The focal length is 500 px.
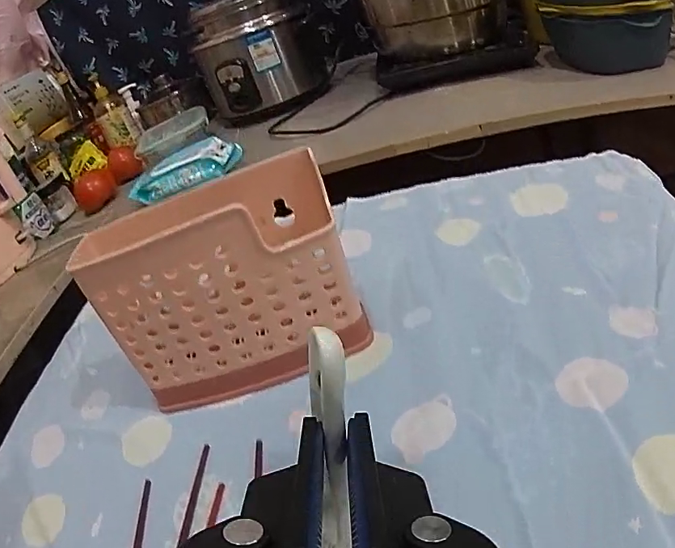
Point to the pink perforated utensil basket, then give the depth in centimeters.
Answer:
(222, 302), 33.5 centimeters

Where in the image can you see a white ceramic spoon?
(325,379)

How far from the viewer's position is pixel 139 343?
347mm

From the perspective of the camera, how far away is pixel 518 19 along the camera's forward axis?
0.844 metres

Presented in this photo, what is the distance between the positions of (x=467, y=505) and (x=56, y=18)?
144.4 cm

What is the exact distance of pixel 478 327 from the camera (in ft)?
1.161

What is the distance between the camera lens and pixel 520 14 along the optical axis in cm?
84.2

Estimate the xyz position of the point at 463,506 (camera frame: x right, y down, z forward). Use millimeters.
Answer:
(69, 125, 245)

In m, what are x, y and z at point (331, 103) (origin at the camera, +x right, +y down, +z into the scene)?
(-0.012, -0.314, 0.887)

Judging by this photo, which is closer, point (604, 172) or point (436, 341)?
point (436, 341)

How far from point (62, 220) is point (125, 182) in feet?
0.507

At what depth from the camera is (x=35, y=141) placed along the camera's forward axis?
0.939 metres

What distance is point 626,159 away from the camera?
490 millimetres

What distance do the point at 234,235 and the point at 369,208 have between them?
0.877ft

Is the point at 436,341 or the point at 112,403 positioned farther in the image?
the point at 112,403

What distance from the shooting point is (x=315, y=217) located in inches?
14.72

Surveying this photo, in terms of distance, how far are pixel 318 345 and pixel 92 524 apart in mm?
302

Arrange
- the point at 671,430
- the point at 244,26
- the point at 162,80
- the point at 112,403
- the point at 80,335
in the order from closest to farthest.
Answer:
1. the point at 671,430
2. the point at 112,403
3. the point at 80,335
4. the point at 244,26
5. the point at 162,80

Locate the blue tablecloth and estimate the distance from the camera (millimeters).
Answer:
(614, 436), 245 millimeters

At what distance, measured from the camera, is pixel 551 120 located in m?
0.594
